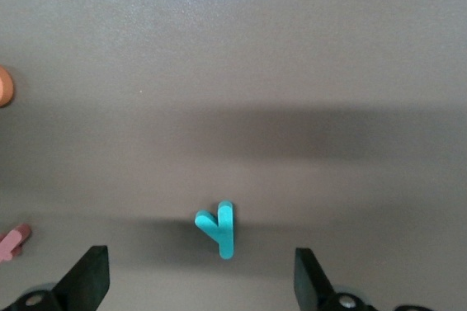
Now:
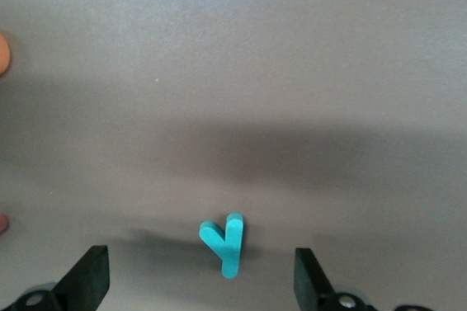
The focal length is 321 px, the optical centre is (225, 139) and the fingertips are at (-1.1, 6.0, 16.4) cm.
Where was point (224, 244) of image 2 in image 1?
[218, 230]
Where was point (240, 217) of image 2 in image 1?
[231, 204]
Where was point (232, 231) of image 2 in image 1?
[224, 218]
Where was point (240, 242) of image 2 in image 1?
[232, 228]
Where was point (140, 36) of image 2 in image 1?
[122, 55]
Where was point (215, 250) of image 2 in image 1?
[211, 235]
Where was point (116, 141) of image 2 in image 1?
[113, 149]
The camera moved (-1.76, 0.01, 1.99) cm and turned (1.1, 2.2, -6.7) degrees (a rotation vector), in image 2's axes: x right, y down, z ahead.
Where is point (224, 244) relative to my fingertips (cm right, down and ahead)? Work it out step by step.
Match in image 1: (218, 230)
Lens distortion: small
With the camera's turn undone = (218, 230) rotated by (-1.1, -2.2, 6.7) degrees = (195, 235)
Parallax in x = 195 - 224 = -29 px
Pixels from centre = 195 - 225 = -30 px
Depth = (focal length × move right - pixels from centre × move ahead) / parallax = (321 × (-1.76) - (-30) × 1.99) / (-29) = (-564.96 - (-59.7)) / (-29) = -505.26 / (-29) = 17.4 cm
Right of the camera = (x - centre x) × depth / focal length = (224 - 225) × 17.4 / 321 = -0.1 cm
Down from the camera = (y - centre y) × depth / focal length = (244 - 139) × 17.4 / 321 = 5.7 cm
From the fingertips = (right, down, depth) - fingertips = (-0.1, 5.7, 17.4) - (-1.1, 6.0, 16.4) = (1.0, -0.3, 1.0) cm
Between the fingers? maybe
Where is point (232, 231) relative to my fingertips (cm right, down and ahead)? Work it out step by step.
Match in image 1: (224, 218)
Lens distortion: small
With the camera's turn undone = (224, 218) rotated by (-1.1, -2.2, 6.7) degrees = (202, 223)
Parallax in x = 202 - 232 = -30 px
Pixels from centre = 202 - 225 = -23 px
Depth = (focal length × move right - pixels from centre × move ahead) / parallax = (321 × (-1.76) - (-23) × 1.99) / (-30) = (-564.96 - (-45.77)) / (-30) = -519.19 / (-30) = 17.3 cm
Right of the camera = (x - centre x) × depth / focal length = (232 - 225) × 17.3 / 321 = 0.4 cm
Down from the camera = (y - centre y) × depth / focal length = (231 - 139) × 17.3 / 321 = 5.0 cm
From the fingertips = (right, down, depth) - fingertips = (0.4, 5.0, 17.3) - (-1.1, 6.0, 16.4) = (1.5, -1.0, 0.9) cm
Between the fingers? maybe
